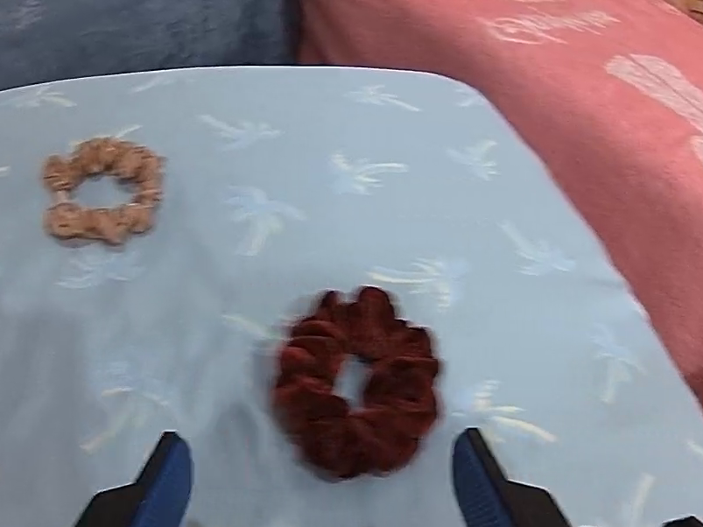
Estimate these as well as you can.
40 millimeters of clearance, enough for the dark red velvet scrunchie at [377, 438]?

nope

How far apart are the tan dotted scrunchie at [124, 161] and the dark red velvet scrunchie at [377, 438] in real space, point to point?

roughly 200 millimeters

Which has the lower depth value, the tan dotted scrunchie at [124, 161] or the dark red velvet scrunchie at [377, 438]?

the dark red velvet scrunchie

